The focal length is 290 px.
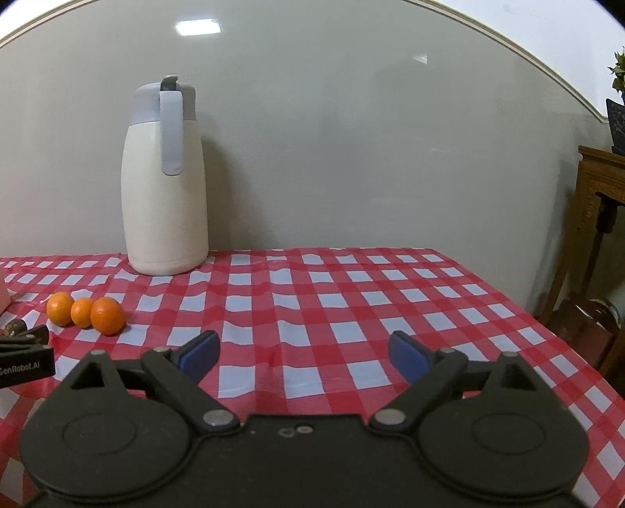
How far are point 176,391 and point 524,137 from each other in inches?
32.19

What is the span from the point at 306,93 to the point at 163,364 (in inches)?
18.70

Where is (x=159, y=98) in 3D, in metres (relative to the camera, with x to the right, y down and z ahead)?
(-0.180, -0.208, 0.284)

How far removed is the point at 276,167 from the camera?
46.7 centimetres

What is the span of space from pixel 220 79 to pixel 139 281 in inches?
13.49

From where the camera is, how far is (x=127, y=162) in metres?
0.314

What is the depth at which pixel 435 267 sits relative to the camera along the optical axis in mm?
450

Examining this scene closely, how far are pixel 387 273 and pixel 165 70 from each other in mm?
496

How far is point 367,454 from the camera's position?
4.6 cm

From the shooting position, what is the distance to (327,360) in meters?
0.241

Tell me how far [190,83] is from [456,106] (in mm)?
508

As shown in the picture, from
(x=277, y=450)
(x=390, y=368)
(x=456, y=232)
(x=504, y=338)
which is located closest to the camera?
(x=277, y=450)

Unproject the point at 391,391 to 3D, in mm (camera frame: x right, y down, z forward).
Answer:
(68, 98, 206)

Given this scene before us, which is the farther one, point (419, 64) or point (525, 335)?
point (419, 64)

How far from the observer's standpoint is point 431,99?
459mm

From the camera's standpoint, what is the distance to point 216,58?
0.379 metres

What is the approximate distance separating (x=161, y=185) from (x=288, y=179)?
0.222m

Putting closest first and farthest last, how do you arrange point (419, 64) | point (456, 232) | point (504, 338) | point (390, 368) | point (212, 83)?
point (390, 368)
point (504, 338)
point (212, 83)
point (419, 64)
point (456, 232)

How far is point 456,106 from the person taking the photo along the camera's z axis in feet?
1.542

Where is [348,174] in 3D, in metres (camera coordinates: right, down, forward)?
(0.076, -0.161, 0.490)

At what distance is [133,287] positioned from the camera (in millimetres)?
328

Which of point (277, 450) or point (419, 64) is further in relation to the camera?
point (419, 64)

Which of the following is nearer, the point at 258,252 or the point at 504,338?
the point at 504,338
